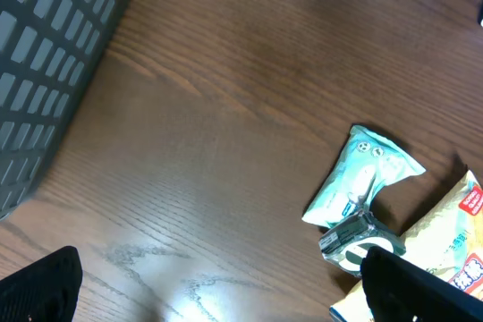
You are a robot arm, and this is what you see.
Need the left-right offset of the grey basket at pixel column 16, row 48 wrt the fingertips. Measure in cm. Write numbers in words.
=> Left: thirteen centimetres.
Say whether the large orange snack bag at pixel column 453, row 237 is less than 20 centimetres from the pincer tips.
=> No.
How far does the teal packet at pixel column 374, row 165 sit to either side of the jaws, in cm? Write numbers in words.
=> Right: seventeen centimetres.
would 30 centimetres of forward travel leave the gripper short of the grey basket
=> No.
